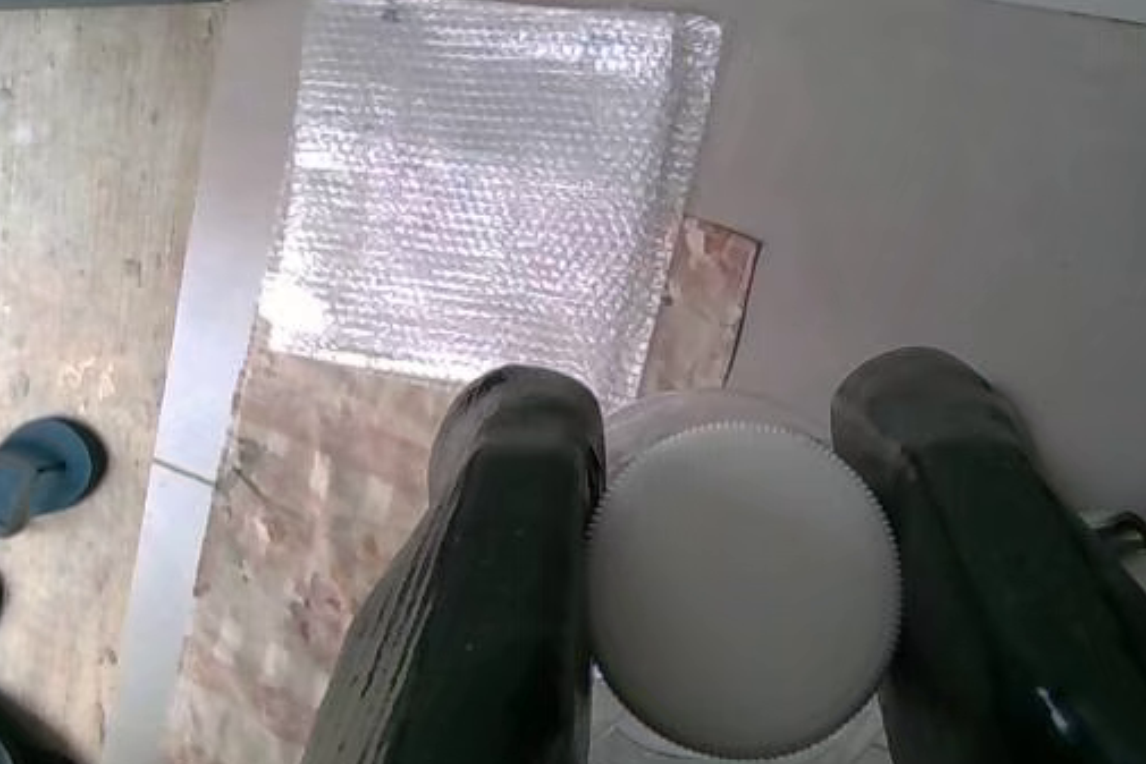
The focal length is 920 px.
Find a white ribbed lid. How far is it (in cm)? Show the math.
Location: (745, 563)
Edges: (734, 424), (752, 756)
Apparent size = sqrt((752 - 734)**2 + (756 - 424)**2) = 332 px
True size ~ 2.7 cm
Depth = focal length * true size / apparent size = 920 * 2.7 / 332 = 7.5 cm
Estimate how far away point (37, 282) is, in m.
0.864
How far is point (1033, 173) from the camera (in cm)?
57.1
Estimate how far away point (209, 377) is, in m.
0.785
